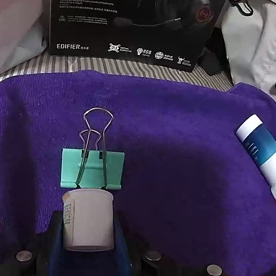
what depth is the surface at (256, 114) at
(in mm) 244
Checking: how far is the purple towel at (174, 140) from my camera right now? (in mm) 190
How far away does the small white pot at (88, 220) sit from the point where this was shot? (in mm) 93
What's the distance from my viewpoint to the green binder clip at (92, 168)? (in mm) 130
